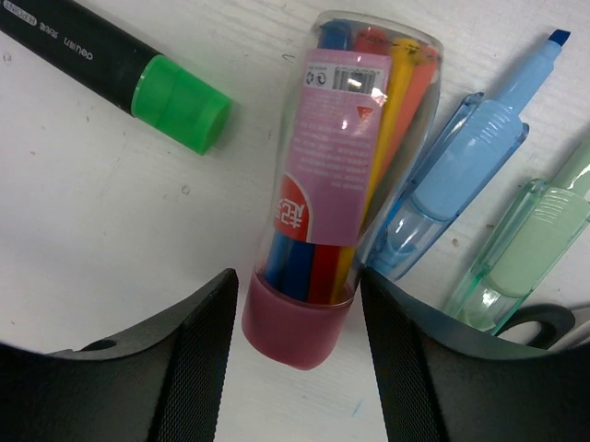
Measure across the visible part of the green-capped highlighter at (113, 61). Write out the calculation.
Real size: about 2.6 cm
Edges: (95, 92), (130, 35)
Size in the image = sqrt((130 - 95)^2 + (92 - 35)^2) = 67 px
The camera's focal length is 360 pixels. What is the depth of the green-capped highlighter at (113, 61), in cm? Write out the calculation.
Depth = focal length * real size / size in the image = 360 * 2.6 / 67 = 14.0 cm
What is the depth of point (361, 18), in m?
0.133
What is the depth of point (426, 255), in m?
0.161
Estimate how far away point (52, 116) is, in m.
0.158
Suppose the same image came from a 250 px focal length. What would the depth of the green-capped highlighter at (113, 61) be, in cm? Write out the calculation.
Depth = focal length * real size / size in the image = 250 * 2.6 / 67 = 9.7 cm
